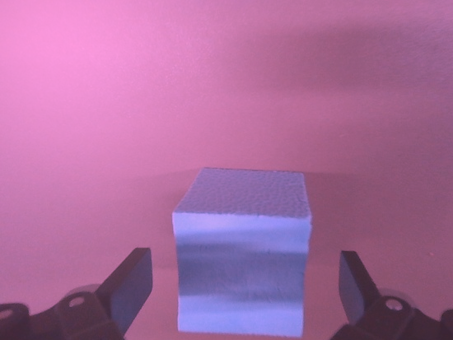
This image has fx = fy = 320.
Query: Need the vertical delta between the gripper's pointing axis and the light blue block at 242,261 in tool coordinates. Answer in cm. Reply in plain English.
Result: In the gripper's frame, the light blue block at 242,261 sits relative to its pointing line, up or down, at 1.9cm up.
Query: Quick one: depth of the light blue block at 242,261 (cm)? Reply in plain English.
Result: In camera coordinates, the light blue block at 242,261 has a depth of 13.1cm.
